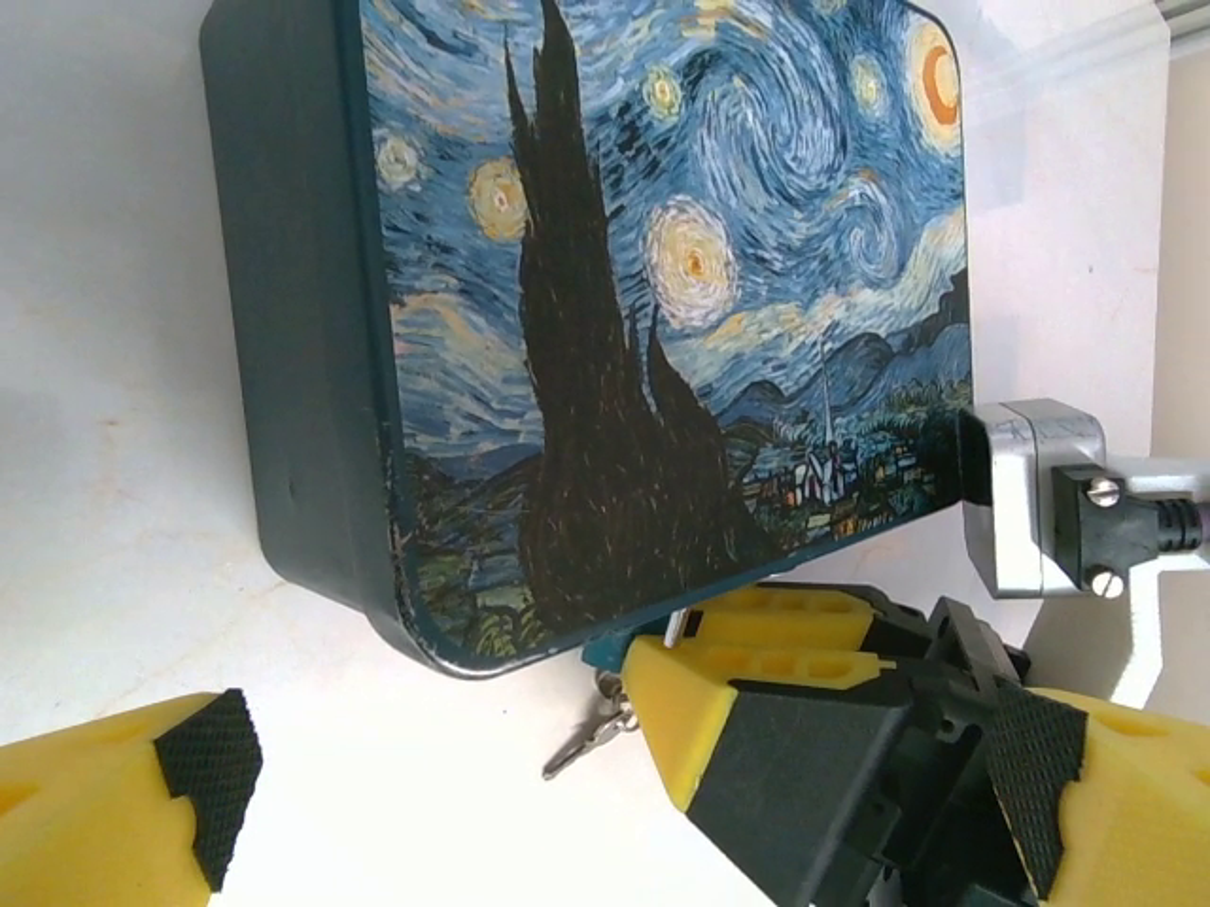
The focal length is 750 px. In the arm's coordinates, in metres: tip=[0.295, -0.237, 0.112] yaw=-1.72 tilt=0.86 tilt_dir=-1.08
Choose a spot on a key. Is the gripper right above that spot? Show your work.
Key: pixel (615, 718)
Where the gripper would land: (326, 619)
Offset right in the image ≈ 0.084 m
Offset up in the image ≈ -0.041 m
Image right, in the arm's axes = (cos(yaw), sin(yaw)) = (cos(-1.72), sin(-1.72)) = (-0.149, -0.989)
Image up, in the arm's axes = (-sin(yaw), cos(yaw)) = (0.989, -0.149)
Move = offset right * image right + offset up * image up = 0.084 * (-0.149, -0.989) + (-0.041) * (0.989, -0.149) = (-0.053, -0.077) m
Goal = tip + move = (0.295, -0.237) + (-0.053, -0.077) = (0.242, -0.314) m
Length of the move = sqrt((-0.053)^2 + (-0.077)^2) = 0.093 m
Lined up (within 0.02 m)? 0.093 >= 0.02, so no
